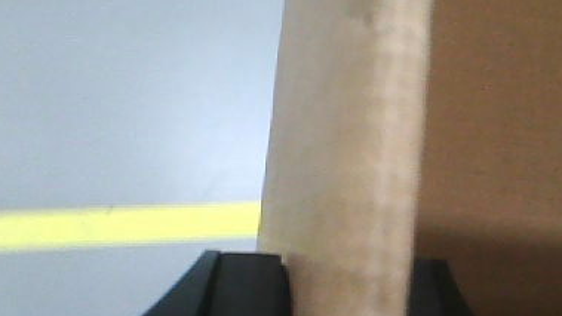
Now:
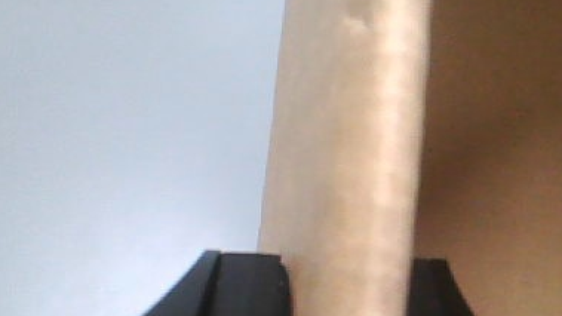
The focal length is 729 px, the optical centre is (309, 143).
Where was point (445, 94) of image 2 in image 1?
[445, 94]
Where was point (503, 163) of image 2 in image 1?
[503, 163]
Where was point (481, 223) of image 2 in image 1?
[481, 222]
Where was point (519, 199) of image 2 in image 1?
[519, 199]
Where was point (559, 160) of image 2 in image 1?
[559, 160]
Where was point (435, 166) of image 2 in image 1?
[435, 166]
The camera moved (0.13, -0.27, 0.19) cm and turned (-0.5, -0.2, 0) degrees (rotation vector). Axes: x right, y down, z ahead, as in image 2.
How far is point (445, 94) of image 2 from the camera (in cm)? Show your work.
In image 1: (445, 94)
Lens distortion: small
With the camera's turn undone = (445, 94) rotated by (0.5, 0.2, 0) degrees = (448, 88)
Disparity in y = 88 − 94 = -6 px, too small to triangulate
Estimated depth ≈ 33.8 cm
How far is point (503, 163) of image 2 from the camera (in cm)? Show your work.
In image 1: (503, 163)
Lens distortion: small
With the camera's turn undone = (503, 163) rotated by (0.5, 0.2, 0) degrees = (506, 157)
Disparity in y = 157 − 163 = -6 px, too small to triangulate
Estimated depth ≈ 33.7 cm
